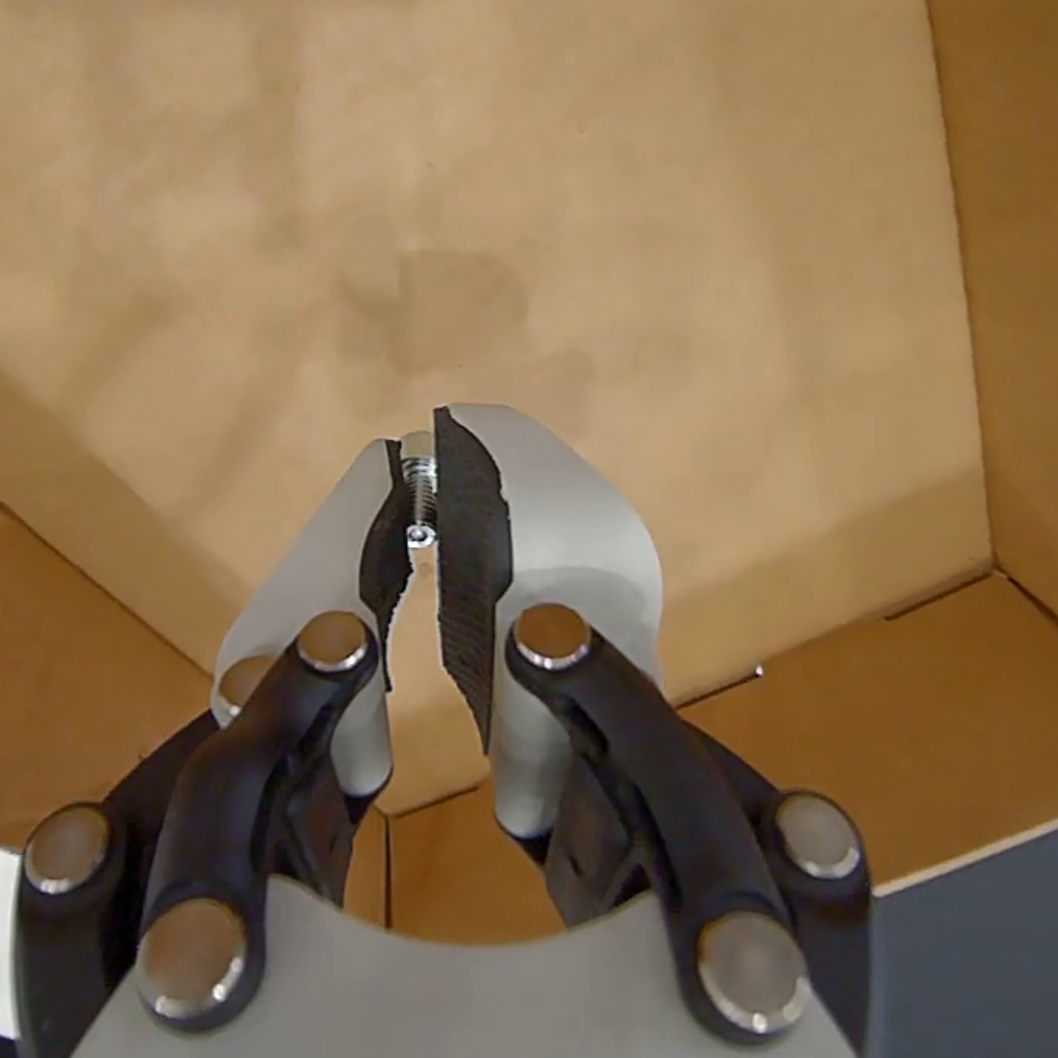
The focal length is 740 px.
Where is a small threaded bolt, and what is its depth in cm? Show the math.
Position in the image: (419, 449)
Edges: (416, 432), (424, 547)
Apparent size = √((424 - 416)² + (547 - 432)²) = 115 px
True size ≈ 2.0 cm
Distance from the camera = focal length · true size / apparent size = 740 · 2.0 / 115 = 12.9 cm
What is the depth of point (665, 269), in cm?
14.2
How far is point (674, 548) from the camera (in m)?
0.18
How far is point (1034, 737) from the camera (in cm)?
17.0
